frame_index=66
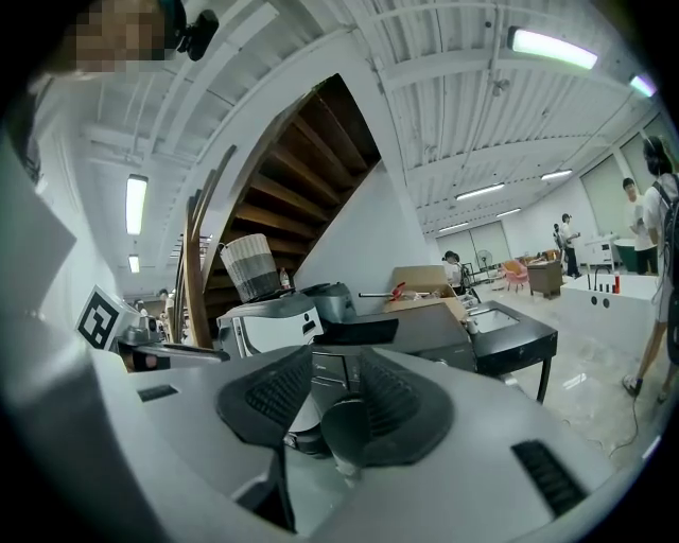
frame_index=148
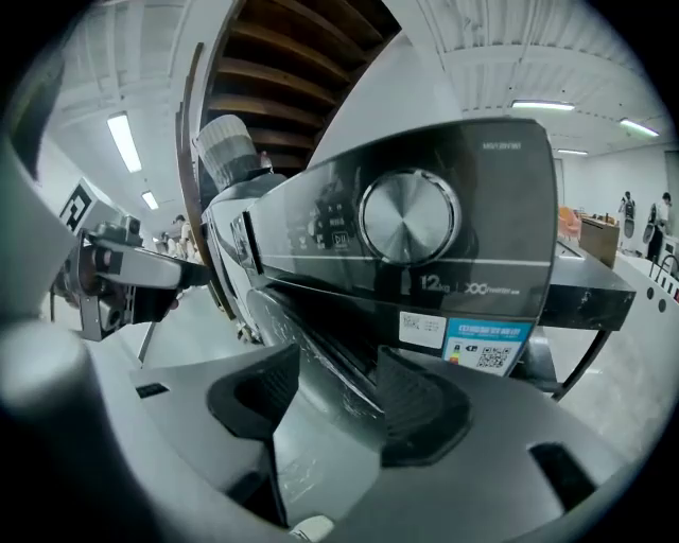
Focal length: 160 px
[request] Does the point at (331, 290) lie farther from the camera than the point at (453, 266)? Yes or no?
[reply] Yes
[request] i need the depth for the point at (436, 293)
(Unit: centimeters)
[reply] 11.2
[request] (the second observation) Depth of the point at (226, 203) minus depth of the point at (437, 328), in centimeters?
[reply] 53.3
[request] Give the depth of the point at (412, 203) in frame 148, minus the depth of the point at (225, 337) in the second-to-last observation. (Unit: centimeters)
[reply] -85.3
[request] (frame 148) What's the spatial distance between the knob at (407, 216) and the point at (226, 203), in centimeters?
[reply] 85.6
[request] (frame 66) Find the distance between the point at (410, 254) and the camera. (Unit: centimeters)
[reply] 179.3
